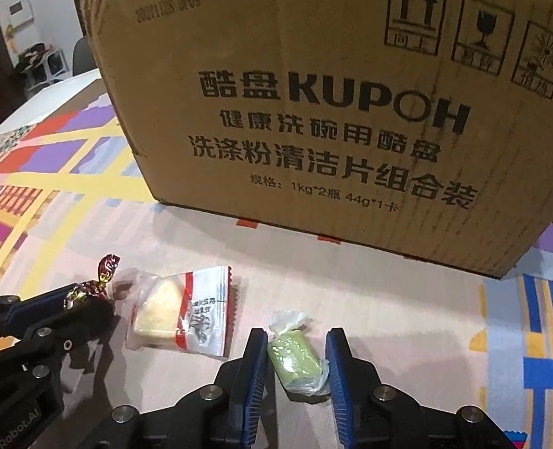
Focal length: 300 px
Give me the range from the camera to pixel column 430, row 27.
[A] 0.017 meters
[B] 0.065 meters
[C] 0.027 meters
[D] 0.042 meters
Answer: [B]
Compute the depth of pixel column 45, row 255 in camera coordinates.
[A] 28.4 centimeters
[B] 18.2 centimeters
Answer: [B]
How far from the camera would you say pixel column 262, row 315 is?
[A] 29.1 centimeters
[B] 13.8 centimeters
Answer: [B]
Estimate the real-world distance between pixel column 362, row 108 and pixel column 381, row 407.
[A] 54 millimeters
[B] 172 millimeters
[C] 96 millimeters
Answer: [C]
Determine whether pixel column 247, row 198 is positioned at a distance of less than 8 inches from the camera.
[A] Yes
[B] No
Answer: [A]
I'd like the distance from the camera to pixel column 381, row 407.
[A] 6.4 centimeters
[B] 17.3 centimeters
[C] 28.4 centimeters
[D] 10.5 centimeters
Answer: [A]
